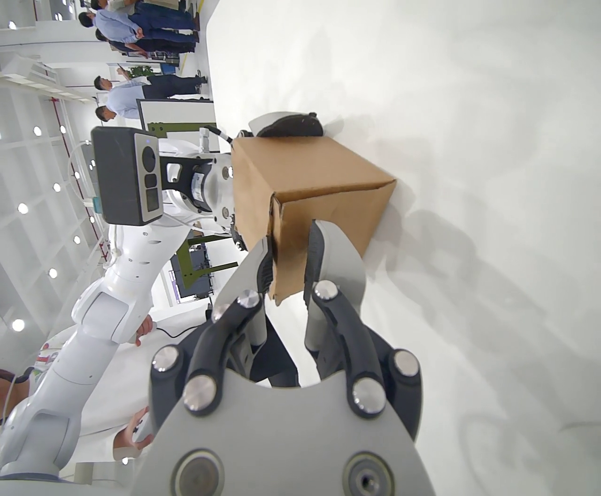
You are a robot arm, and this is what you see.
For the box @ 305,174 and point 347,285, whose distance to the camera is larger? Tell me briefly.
The box @ 305,174, it's more distant.
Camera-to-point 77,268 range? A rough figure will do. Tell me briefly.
The depth is 510 cm.
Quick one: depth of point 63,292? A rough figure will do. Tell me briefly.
The depth is 461 cm.
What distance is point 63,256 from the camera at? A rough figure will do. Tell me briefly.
Point 63,256 sits about 477 cm away.
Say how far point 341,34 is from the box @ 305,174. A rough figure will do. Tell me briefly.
About 12 cm apart.
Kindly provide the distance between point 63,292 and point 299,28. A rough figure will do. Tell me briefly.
It comes to 698 cm.
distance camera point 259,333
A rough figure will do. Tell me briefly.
That's 9 cm.
